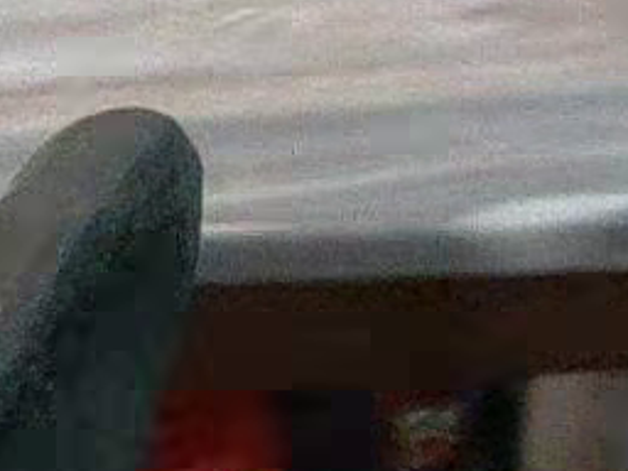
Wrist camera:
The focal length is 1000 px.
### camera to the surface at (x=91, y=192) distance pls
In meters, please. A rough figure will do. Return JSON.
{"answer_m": 0.08}

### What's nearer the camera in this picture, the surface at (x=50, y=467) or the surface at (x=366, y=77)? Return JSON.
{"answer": "surface at (x=50, y=467)"}

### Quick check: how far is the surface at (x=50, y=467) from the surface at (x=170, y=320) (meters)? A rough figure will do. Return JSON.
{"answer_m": 0.03}

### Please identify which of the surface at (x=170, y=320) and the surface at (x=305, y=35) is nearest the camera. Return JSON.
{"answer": "surface at (x=170, y=320)"}

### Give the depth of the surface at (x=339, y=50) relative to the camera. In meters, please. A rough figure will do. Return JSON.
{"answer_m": 0.33}

